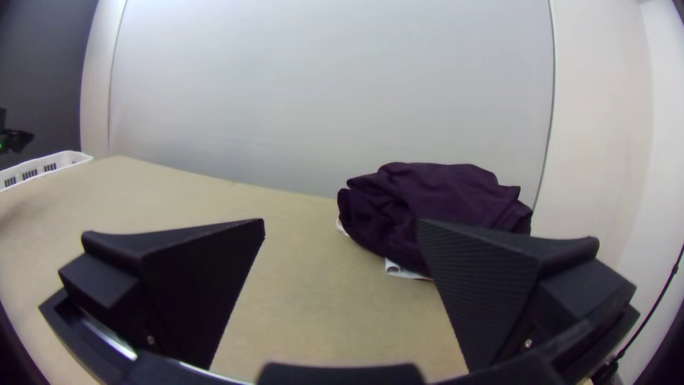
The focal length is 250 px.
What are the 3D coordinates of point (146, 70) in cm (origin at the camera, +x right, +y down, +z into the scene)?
(-80.6, -38.3, 70.9)

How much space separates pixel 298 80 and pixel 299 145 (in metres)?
0.184

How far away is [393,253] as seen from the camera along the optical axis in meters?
0.307

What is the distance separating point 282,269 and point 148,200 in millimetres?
351

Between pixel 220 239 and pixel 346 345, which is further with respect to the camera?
pixel 346 345

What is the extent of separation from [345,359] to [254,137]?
2.127 feet

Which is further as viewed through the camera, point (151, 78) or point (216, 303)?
point (151, 78)

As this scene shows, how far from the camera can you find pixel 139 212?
0.339m

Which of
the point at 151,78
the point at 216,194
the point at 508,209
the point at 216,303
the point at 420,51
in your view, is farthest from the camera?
the point at 151,78

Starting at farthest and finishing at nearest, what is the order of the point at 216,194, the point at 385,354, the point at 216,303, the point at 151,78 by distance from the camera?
the point at 151,78
the point at 216,194
the point at 385,354
the point at 216,303

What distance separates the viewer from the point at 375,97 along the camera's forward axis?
63.3 cm

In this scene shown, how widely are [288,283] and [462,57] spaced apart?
667mm

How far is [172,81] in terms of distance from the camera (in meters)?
0.702

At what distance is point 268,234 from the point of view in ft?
1.238

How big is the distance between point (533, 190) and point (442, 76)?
480 mm

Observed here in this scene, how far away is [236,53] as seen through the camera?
0.653 meters

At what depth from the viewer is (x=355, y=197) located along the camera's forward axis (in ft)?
1.258

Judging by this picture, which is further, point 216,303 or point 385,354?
point 385,354

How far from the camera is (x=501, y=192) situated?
12.39 inches

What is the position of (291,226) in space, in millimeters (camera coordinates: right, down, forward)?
(-90, 111, 418)

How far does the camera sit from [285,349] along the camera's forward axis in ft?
0.564

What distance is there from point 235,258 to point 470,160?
68.7 centimetres

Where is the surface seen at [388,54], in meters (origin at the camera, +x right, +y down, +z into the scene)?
(0.123, -0.292, 0.603)
